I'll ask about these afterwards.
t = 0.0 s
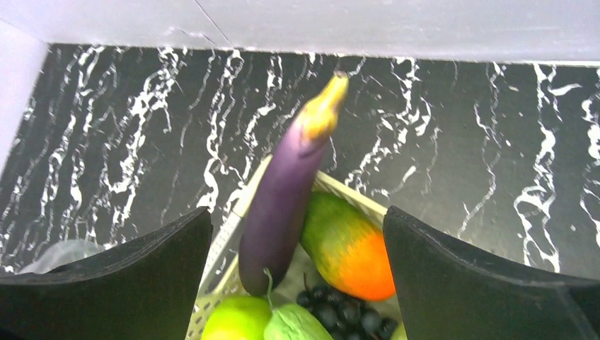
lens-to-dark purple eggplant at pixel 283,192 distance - 215 millimetres
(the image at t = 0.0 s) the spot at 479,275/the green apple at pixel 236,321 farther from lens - the green apple at pixel 236,321
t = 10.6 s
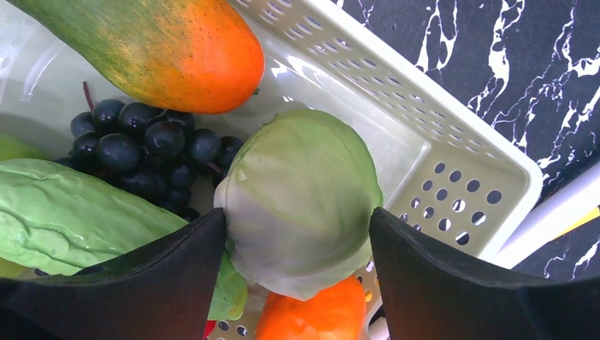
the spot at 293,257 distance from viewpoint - 129 millimetres
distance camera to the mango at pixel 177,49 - 128 millimetres
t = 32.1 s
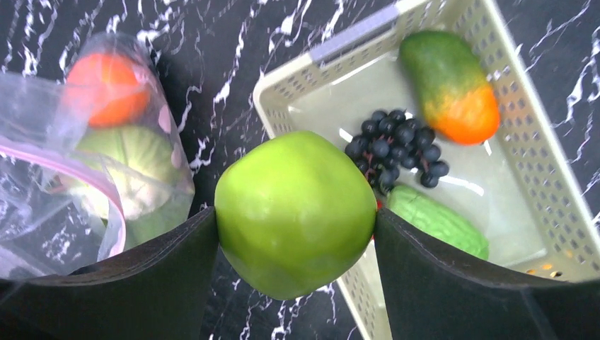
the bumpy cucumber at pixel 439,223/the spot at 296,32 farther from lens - the spot at 296,32
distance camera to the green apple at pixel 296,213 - 119 millimetres
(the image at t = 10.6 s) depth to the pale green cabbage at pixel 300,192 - 123 millimetres
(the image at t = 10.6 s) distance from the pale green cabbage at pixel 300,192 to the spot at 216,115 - 95 millimetres
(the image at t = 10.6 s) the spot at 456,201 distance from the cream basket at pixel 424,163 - 42 millimetres
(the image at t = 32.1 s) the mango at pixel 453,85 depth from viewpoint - 270 millimetres
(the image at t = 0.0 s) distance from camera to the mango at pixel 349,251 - 244 millimetres
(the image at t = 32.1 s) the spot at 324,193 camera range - 124 millimetres
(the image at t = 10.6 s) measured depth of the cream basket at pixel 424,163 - 229 millimetres
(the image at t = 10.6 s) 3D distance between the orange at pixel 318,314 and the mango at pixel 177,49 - 156 millimetres
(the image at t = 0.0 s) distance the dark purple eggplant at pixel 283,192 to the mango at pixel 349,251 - 77 millimetres
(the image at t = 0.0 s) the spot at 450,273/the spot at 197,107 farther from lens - the spot at 197,107
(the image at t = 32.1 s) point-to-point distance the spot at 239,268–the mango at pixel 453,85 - 243 millimetres
